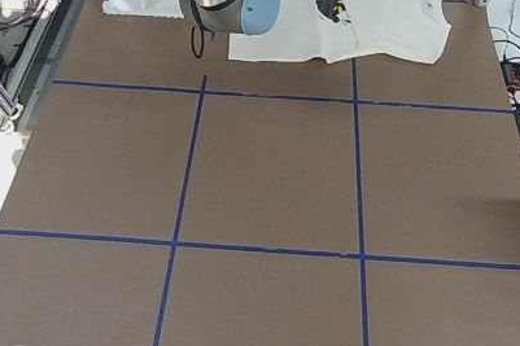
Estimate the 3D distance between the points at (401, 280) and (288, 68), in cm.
60.4
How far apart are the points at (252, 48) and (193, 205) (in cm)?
48.1
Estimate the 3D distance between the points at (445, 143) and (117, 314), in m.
0.827
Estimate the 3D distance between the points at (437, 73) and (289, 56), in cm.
40.2
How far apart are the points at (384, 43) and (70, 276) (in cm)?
96.4
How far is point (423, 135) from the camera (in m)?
1.180
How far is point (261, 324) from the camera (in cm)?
93.0
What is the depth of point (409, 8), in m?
1.432
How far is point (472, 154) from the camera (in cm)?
114.8
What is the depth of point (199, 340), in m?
0.914
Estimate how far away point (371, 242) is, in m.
1.024
